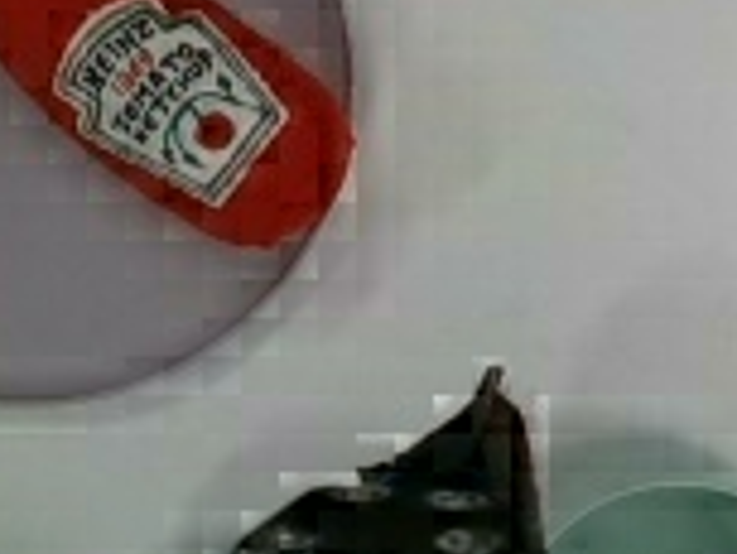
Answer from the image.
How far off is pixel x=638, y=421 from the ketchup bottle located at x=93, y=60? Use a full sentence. The distance of the ketchup bottle located at x=93, y=60 from pixel x=638, y=421 is about 24.7 cm.
